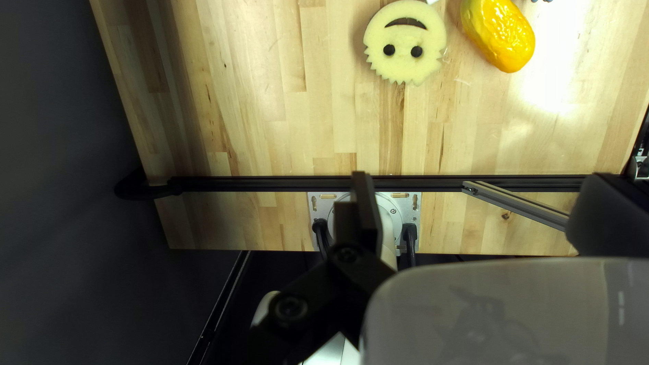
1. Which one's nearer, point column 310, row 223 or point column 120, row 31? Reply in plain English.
Closer: point column 120, row 31
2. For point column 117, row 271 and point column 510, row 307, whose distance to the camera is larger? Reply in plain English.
point column 117, row 271
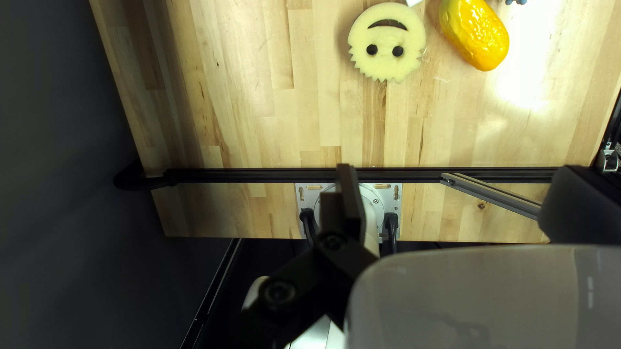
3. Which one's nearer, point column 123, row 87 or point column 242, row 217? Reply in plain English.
Closer: point column 123, row 87
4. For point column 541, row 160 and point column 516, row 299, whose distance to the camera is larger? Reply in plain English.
point column 541, row 160
